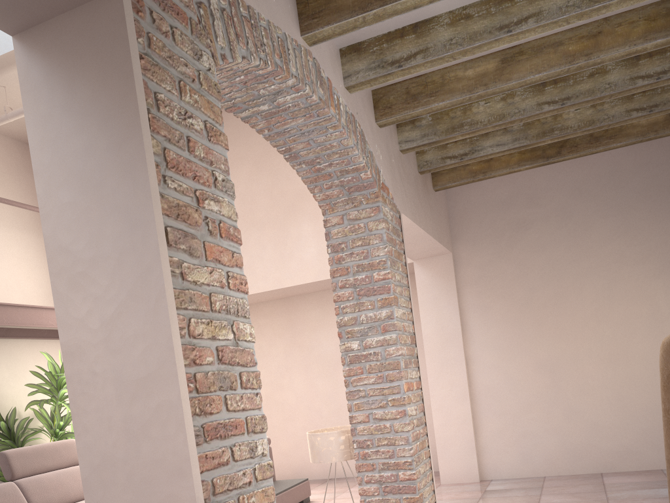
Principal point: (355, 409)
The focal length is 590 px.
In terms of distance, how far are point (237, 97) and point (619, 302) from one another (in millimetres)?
3971

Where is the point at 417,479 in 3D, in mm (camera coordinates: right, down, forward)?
(395, 439, 3741)

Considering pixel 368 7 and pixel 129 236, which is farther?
pixel 368 7

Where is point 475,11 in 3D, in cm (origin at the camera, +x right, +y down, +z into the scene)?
(58, -194, 288)

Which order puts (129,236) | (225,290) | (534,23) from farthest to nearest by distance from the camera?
(534,23)
(225,290)
(129,236)

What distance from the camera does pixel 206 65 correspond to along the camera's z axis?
188 centimetres

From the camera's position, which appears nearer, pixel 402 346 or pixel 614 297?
pixel 402 346

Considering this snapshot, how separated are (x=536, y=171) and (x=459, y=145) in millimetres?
1284

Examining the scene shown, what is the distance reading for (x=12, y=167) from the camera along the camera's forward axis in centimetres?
648

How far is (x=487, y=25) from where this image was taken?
2870mm

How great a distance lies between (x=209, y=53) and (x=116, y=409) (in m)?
1.19

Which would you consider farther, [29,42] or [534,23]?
[534,23]

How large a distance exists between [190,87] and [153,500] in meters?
1.22

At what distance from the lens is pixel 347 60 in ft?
10.2

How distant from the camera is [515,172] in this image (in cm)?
499

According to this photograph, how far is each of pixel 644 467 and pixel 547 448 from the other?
84cm

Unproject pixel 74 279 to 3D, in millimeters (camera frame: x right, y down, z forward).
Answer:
(-787, -364, 1662)

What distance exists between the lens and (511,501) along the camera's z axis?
4.87 m

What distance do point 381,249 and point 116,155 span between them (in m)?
2.22

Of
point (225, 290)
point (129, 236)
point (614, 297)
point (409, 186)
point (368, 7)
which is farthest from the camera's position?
point (614, 297)

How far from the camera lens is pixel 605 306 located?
5354 millimetres

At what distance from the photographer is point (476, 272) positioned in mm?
5715

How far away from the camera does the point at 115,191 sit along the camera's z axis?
1.59m
